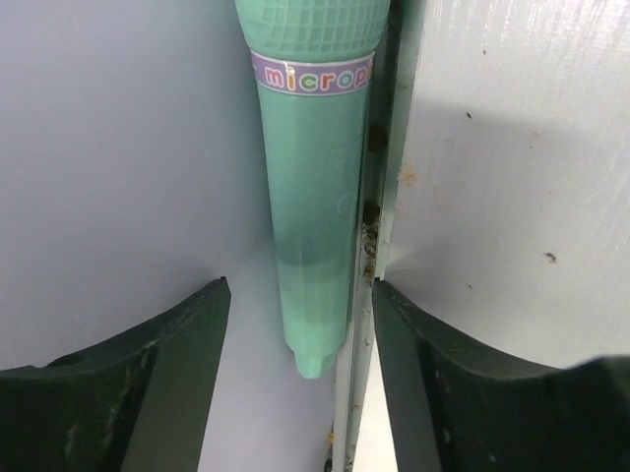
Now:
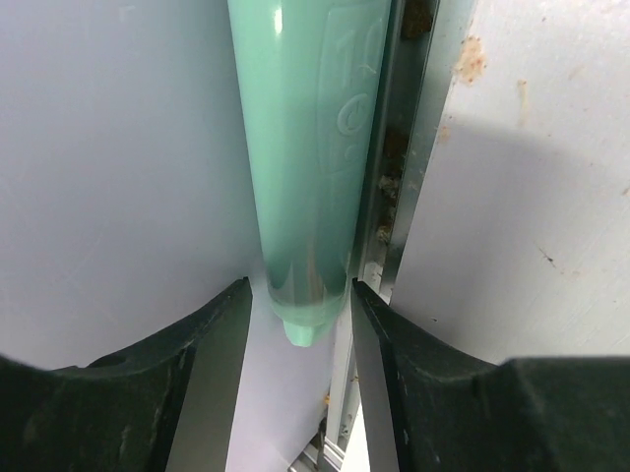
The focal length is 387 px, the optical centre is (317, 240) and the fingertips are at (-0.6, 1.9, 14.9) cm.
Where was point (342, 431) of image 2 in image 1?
[346, 463]
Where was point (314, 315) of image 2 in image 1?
[323, 344]
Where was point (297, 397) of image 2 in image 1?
[303, 440]
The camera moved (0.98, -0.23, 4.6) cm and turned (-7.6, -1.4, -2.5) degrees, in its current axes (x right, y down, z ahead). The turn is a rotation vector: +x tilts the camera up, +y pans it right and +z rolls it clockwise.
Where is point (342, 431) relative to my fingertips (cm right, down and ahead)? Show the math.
Same point in image 1: (346, 463)
Lens distortion: small
With the camera's turn undone = (346, 463) rotated by (7.6, 1.4, 2.5) degrees = (345, 401)
Disparity in y = 401 - 431 = -30 px
Pixels from centre = 401 - 240 = 161 px
Depth = (focal length * move down - pixels from centre * move ahead) / disparity = (387 * (-0.23) - 161 * 4.6) / (-30) = (-89.01 - 740.6) / (-30) = -829.61 / (-30) = 27.7 cm
Right of the camera = (x - centre x) * depth / focal length = (342 - 317) * 27.7 / 387 = 1.8 cm
Down from the camera = (y - centre y) * depth / focal length = (431 - 240) * 27.7 / 387 = 13.7 cm
From the fingertips = (right, down, depth) - fingertips = (1.8, 13.7, 27.7) - (-0.6, 1.9, 14.9) = (2.4, 11.8, 12.8) cm
Between the fingers? no
